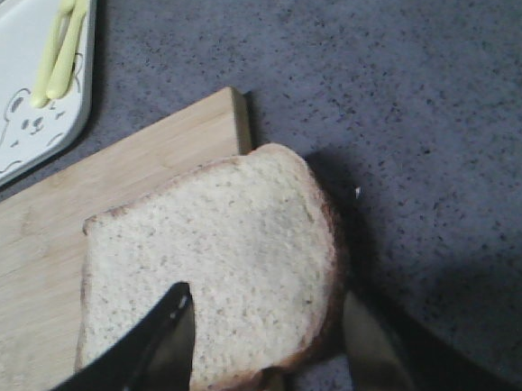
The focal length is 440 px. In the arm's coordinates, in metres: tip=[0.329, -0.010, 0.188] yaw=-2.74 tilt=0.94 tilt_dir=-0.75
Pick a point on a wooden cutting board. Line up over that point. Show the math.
Wooden cutting board: at (30, 239)
Spot straight below the gripper: (374, 346)
Gap right in the picture ~ -0.222 m
Gap up in the picture ~ 0.084 m
Picture right, in the arm's axes = (cos(yaw), sin(yaw)) = (cos(-2.74), sin(-2.74)) = (-0.920, -0.391)
Picture up, in the arm's axes = (-sin(yaw), cos(yaw)) = (0.391, -0.920)
Move = gap right * picture right + gap up * picture up = -0.222 * (-0.920, -0.391) + 0.084 * (0.391, -0.920) = (0.237, 0.010) m
Goal = tip + move = (0.329, -0.010) + (0.237, 0.010) = (0.566, 0.000) m
Length of the move = sqrt(0.237**2 + 0.010**2) = 0.237 m
Lined up already (within 0.02 m)? 0.237 >= 0.02, so no
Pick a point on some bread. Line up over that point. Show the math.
Bread: at (242, 228)
Spot straight below the gripper: (374, 346)
Gap right in the picture ~ -0.042 m
Gap up in the picture ~ 0.048 m
Picture right, in the arm's axes = (cos(yaw), sin(yaw)) = (cos(-2.74), sin(-2.74)) = (-0.920, -0.391)
Picture up, in the arm's axes = (-sin(yaw), cos(yaw)) = (0.391, -0.920)
Move = gap right * picture right + gap up * picture up = -0.042 * (-0.920, -0.391) + 0.048 * (0.391, -0.920) = (0.057, -0.028) m
Goal = tip + move = (0.329, -0.010) + (0.057, -0.028) = (0.386, -0.038) m
Length of the move = sqrt(0.057**2 + (-0.028)**2) = 0.064 m
Lined up already (within 0.02 m)? 0.064 >= 0.02, so no
